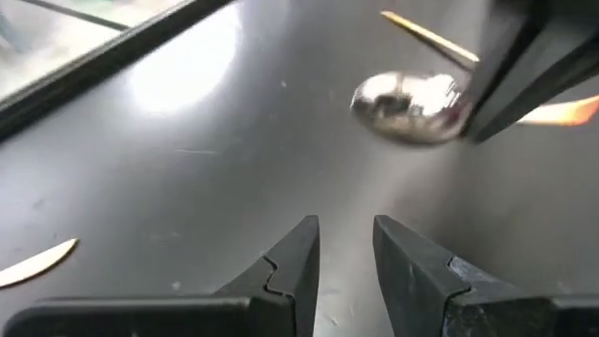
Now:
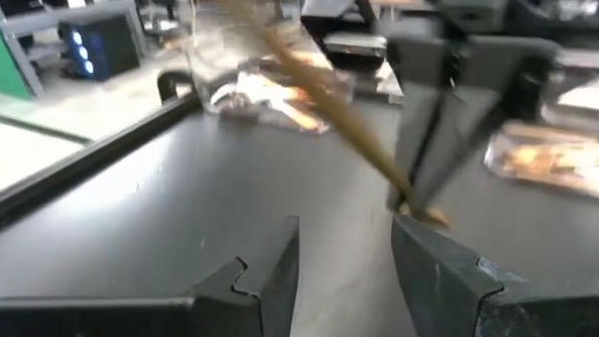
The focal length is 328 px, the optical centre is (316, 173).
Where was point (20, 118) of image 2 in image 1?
[102, 17]
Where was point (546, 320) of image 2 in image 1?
on the gripper
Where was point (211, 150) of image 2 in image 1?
[285, 13]
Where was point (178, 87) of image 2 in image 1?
out of view
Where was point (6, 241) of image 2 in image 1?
[119, 81]
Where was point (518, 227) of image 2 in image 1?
out of view
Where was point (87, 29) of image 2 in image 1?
out of view
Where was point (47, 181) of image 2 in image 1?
[143, 36]
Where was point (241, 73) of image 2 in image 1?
out of view
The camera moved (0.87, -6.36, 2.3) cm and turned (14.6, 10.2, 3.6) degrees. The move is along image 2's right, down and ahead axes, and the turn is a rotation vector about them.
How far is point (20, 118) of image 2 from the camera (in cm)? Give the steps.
In image 1: (102, 17)
Lens distortion: small
With the camera's turn undone = (102, 17) rotated by (-14.6, -10.2, -3.6) degrees = (23, 112)
Disparity in y = 112 - 118 = -6 px, too small to triangulate
Depth ≈ 235.3 cm
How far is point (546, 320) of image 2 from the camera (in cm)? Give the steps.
In image 1: it moves with the camera, so can't triangulate
Depth ≈ 4.4 cm
